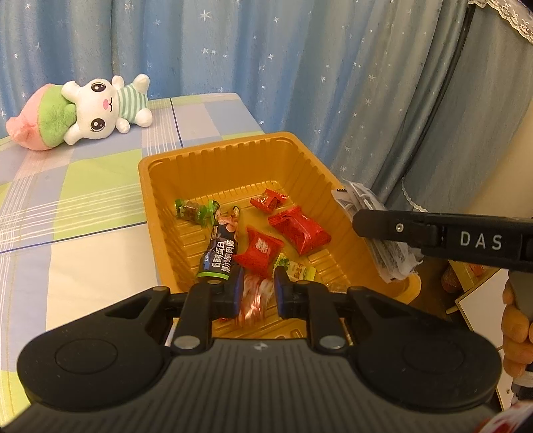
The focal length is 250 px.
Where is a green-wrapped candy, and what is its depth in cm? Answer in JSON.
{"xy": [195, 212], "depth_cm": 28.9}
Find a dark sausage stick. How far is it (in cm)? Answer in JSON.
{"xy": [220, 253], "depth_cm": 25.2}
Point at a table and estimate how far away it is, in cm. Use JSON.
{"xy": [83, 207], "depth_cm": 29.5}
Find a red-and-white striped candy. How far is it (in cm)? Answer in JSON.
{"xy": [255, 298], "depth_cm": 22.6}
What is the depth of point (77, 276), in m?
0.23
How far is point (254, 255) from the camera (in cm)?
24.6
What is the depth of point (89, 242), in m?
0.26
